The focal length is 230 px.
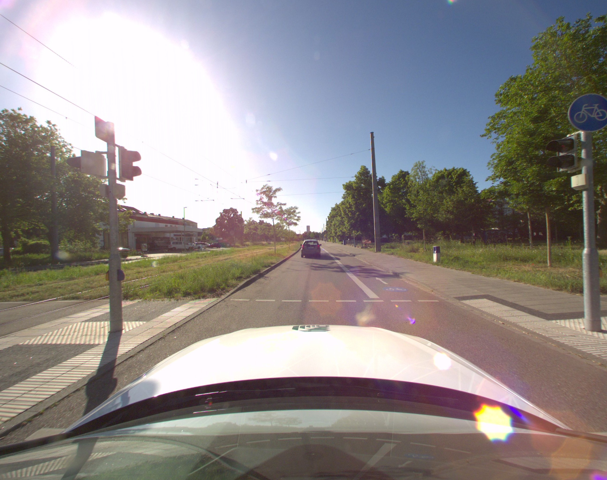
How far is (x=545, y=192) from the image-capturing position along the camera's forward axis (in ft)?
26.1

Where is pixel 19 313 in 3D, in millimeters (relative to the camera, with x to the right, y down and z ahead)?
(-6554, 1676, 5162)

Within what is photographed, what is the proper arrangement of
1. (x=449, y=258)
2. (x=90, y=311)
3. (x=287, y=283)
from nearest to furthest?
(x=90, y=311)
(x=287, y=283)
(x=449, y=258)

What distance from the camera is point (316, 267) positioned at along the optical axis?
42.4ft

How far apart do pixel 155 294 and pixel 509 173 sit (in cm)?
1301

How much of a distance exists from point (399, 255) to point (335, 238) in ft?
165

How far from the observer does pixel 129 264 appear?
1497cm

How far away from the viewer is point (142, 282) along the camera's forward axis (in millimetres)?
8688

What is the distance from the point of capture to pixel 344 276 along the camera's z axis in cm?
972

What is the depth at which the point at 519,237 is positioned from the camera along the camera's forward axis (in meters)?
31.6

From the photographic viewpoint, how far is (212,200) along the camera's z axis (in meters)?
22.7

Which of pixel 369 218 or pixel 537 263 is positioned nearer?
pixel 537 263

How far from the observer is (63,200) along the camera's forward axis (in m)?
25.3

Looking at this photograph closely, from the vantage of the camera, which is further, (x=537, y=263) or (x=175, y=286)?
(x=537, y=263)

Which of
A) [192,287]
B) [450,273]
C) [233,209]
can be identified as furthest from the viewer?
[233,209]

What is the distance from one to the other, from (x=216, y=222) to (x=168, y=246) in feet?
84.4

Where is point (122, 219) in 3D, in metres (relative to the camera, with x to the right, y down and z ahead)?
(-27.44, -2.84, 33.71)

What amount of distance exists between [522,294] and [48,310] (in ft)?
37.5

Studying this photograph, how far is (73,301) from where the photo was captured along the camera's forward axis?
20.2 ft

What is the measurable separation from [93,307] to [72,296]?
2061mm

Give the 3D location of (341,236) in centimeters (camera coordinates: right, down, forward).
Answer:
(828, -60, 5525)

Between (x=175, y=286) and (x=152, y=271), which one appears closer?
(x=175, y=286)

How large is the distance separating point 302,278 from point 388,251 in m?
13.0
